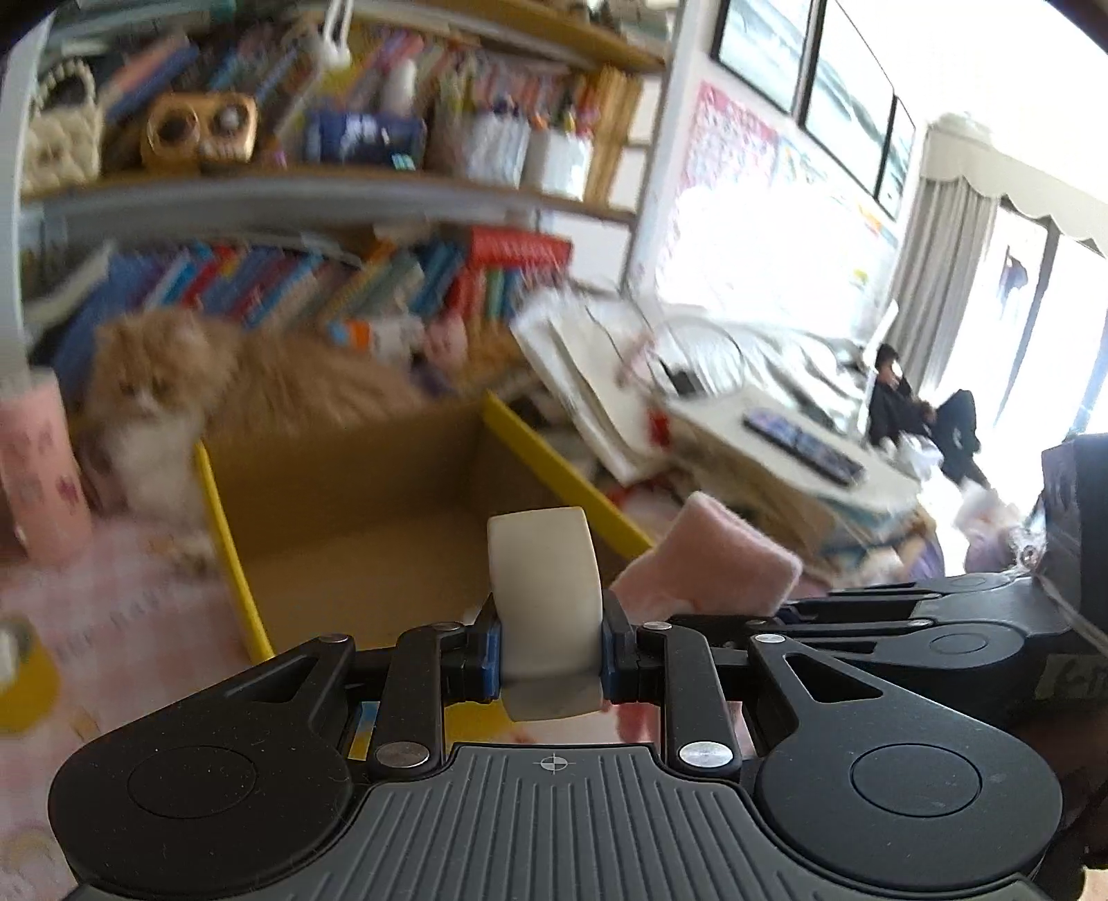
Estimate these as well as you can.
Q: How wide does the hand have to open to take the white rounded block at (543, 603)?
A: 2.4 centimeters
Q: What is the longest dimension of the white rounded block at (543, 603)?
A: 5.4 centimeters
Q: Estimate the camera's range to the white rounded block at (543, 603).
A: 12.0 centimeters
